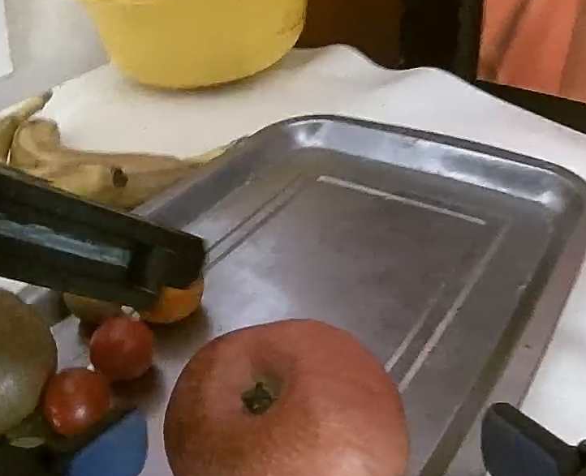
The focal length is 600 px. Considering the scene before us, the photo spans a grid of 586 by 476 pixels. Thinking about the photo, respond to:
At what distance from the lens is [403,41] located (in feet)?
2.48

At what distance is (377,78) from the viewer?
1.608 feet

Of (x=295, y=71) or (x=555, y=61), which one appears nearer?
(x=295, y=71)

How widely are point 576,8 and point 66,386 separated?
680 mm

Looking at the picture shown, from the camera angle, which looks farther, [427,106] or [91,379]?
[427,106]

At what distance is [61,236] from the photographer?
0.12 m

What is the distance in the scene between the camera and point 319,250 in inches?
11.56

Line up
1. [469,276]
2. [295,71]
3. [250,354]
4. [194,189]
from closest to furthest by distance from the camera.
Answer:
[250,354] → [469,276] → [194,189] → [295,71]

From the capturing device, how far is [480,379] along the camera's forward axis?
214mm

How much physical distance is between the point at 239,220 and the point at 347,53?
0.28 meters

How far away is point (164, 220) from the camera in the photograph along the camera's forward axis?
1.018ft

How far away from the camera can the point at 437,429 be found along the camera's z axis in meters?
0.20

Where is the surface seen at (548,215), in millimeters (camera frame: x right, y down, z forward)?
(133, -13, 299)

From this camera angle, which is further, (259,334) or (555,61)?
(555,61)

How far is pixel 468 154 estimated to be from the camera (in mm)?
334

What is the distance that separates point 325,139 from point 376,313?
0.16m

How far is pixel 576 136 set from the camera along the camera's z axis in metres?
0.41

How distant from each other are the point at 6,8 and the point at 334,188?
33.8 cm

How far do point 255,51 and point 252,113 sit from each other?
55 mm

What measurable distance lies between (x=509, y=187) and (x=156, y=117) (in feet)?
0.85

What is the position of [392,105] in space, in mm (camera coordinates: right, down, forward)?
(74, -99, 442)

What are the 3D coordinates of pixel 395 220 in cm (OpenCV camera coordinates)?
(5.3, -0.9, 31.1)

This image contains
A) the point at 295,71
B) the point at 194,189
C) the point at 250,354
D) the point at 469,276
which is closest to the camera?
the point at 250,354
